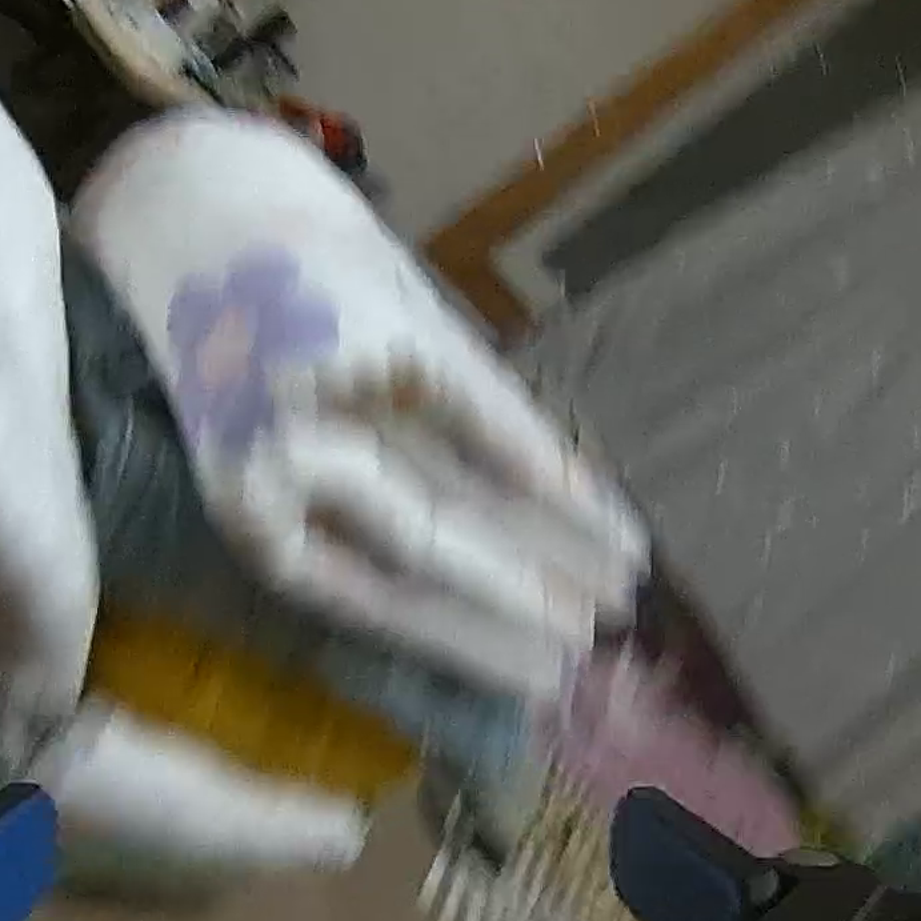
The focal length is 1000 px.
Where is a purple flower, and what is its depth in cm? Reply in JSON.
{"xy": [245, 323], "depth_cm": 23.1}
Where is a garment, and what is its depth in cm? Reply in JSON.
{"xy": [371, 455], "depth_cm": 24.5}
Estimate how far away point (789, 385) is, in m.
1.630
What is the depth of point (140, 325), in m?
0.250
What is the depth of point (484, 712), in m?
0.358
